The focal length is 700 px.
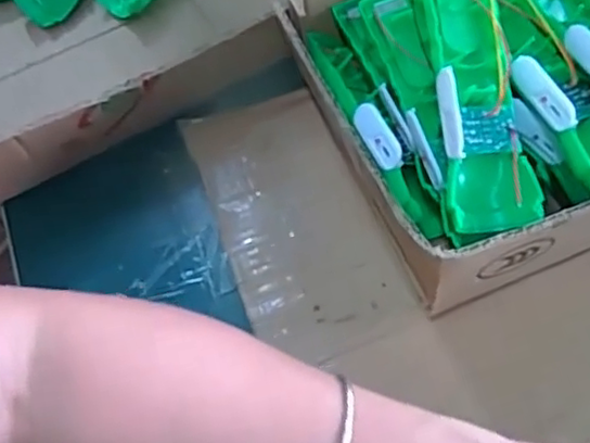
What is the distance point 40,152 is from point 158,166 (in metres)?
0.07

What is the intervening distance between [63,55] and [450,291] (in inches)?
13.64

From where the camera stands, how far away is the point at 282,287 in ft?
1.45

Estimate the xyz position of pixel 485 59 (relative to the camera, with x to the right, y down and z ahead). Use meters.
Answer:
(0.107, -0.091, 0.381)

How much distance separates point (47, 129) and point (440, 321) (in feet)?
0.87

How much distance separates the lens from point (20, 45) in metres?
0.56

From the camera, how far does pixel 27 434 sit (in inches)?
11.78

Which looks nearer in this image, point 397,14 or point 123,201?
point 397,14

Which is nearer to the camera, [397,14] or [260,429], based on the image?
[260,429]

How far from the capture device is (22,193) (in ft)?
1.64

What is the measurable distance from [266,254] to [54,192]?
15.9cm

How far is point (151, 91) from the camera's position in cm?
45.6

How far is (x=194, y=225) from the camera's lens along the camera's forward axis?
1.564 ft

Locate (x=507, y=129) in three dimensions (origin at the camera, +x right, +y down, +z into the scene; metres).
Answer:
(0.114, -0.049, 0.364)

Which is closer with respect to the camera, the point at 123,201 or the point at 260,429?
the point at 260,429

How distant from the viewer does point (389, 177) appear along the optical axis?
0.41 m

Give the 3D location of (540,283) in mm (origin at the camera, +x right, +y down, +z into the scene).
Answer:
(151, 38, 424)

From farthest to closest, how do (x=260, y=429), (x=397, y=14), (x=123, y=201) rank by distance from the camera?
(x=123, y=201) > (x=397, y=14) > (x=260, y=429)

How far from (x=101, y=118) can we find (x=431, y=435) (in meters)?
0.28

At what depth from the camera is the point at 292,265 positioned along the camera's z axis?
1.474ft

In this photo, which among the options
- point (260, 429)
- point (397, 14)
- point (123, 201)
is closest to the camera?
point (260, 429)

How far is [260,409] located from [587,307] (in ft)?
0.72

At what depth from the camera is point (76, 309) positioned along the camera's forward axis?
12.30 inches
